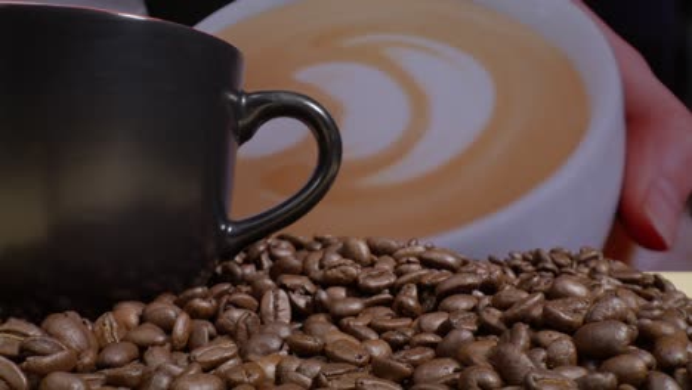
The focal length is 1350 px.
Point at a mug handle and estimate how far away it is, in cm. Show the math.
Pixel: (320, 176)
Edge pixels: (266, 235), (299, 93)
Span in pixels = √((299 - 266)² + (235 - 93)²) = 146 px
Real span ≈ 3.8 cm
Distance from the camera = focal length × real span / span in pixels = 1350 × 3.8 / 146 = 35.1 cm
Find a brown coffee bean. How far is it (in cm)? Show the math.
Pixel: (604, 339)
Edge pixels: (574, 343), (636, 334)
Span in pixels = √((636 - 574)² + (343 - 334)²) = 63 px
Real span ≈ 1.3 cm
Distance from the camera = focal length × real span / span in pixels = 1350 × 1.3 / 63 = 27.9 cm
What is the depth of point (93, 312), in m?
0.326
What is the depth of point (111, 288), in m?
0.324
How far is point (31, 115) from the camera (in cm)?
30.7
